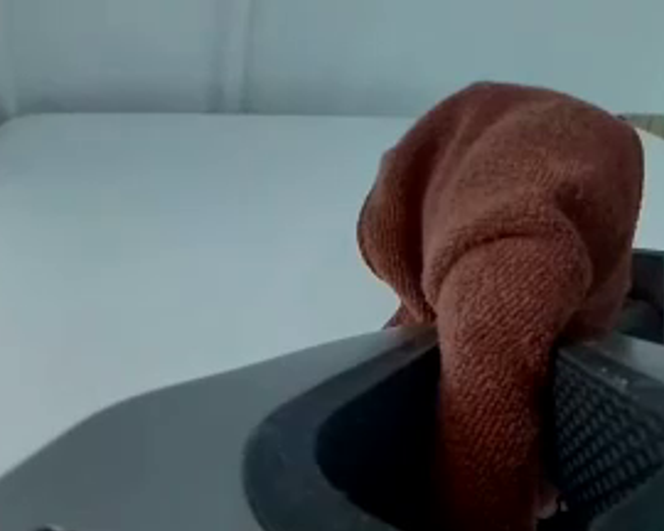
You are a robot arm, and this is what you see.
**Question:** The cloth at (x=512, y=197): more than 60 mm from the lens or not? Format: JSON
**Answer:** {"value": true}

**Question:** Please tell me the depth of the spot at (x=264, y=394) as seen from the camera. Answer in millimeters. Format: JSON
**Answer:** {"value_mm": 78}

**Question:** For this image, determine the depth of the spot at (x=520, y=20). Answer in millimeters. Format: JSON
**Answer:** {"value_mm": 508}

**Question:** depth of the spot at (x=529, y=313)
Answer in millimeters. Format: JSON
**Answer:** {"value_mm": 80}

